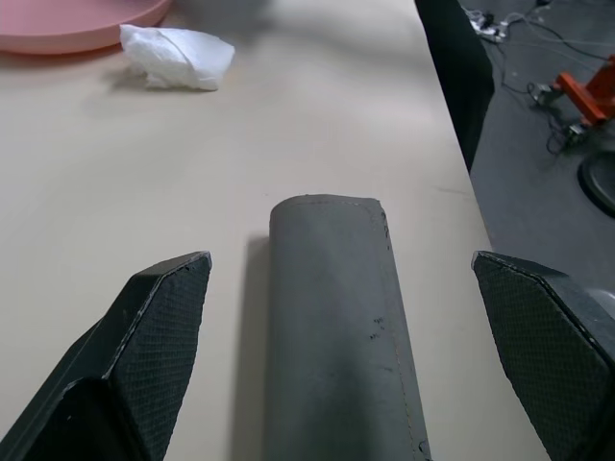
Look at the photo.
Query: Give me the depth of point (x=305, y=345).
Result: About 137 millimetres.
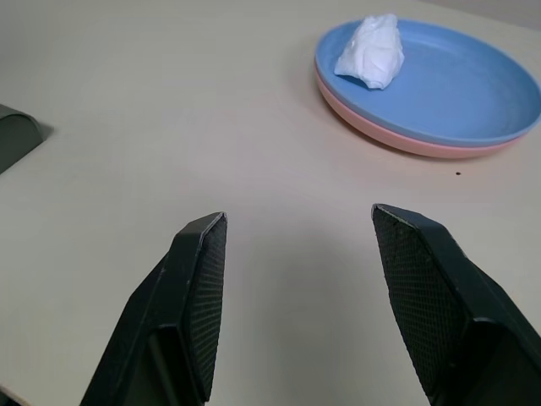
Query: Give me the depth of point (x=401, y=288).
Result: About 81 millimetres.
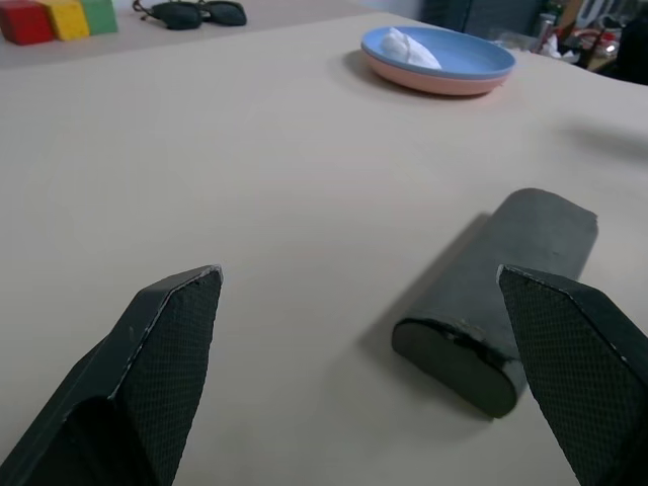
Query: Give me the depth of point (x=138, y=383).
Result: About 60 millimetres.
